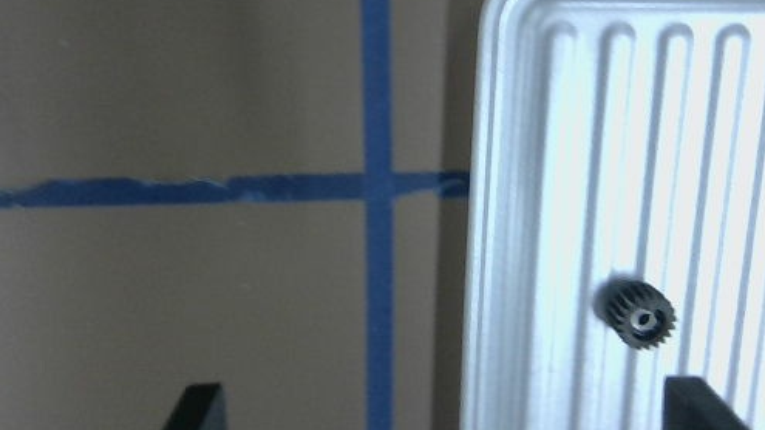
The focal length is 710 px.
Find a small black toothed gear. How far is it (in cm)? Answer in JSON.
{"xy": [635, 311], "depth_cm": 25.0}
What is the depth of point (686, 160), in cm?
25.2
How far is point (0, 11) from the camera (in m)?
0.230
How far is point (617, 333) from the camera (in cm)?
25.3
